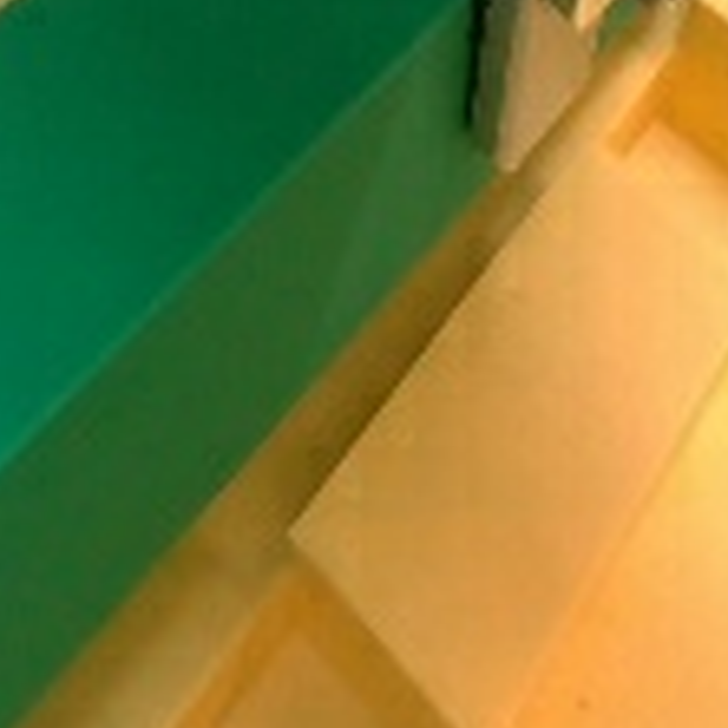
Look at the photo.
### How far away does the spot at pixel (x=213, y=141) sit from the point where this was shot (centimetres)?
10.8 centimetres.

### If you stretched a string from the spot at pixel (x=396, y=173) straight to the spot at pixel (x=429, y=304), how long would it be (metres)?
0.039 metres.

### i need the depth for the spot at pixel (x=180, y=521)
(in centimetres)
12.6 centimetres.

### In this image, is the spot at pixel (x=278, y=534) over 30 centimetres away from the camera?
No.

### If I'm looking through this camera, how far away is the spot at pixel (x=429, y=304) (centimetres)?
16.3 centimetres.

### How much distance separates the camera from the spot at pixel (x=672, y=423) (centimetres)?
14.6 centimetres.

